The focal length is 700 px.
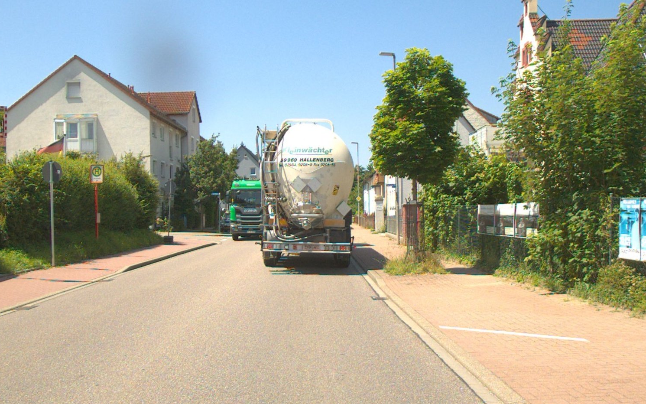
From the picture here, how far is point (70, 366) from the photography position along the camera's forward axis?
704 centimetres

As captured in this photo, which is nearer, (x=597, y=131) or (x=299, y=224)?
(x=597, y=131)

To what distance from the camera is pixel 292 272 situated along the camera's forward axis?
18.6 meters

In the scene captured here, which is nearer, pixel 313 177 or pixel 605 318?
pixel 605 318

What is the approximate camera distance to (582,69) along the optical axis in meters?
13.3

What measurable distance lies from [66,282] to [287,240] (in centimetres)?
550

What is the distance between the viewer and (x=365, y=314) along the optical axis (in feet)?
36.2

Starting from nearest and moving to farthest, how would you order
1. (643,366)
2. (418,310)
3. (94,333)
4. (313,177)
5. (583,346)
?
(643,366) < (583,346) < (94,333) < (418,310) < (313,177)

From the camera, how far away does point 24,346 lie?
840 cm

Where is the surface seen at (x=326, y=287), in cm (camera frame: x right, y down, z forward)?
(8, 175, 1502)

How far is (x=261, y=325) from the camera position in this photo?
31.8 ft

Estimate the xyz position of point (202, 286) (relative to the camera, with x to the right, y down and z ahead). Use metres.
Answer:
(-2.57, 1.72, 14.86)

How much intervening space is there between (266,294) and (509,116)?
5.41 meters

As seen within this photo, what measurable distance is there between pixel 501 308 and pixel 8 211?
1370cm

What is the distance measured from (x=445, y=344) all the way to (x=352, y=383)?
7.70ft

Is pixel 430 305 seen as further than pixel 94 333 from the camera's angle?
Yes

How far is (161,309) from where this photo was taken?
37.1 feet

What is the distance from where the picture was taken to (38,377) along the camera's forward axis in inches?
258

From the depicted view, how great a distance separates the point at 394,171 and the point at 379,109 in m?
1.54

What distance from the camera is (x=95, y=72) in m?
50.1

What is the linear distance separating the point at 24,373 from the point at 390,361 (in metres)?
3.75

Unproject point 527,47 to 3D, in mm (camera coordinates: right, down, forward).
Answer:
(4065, -2932, 14185)

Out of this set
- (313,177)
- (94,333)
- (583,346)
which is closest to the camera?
(583,346)
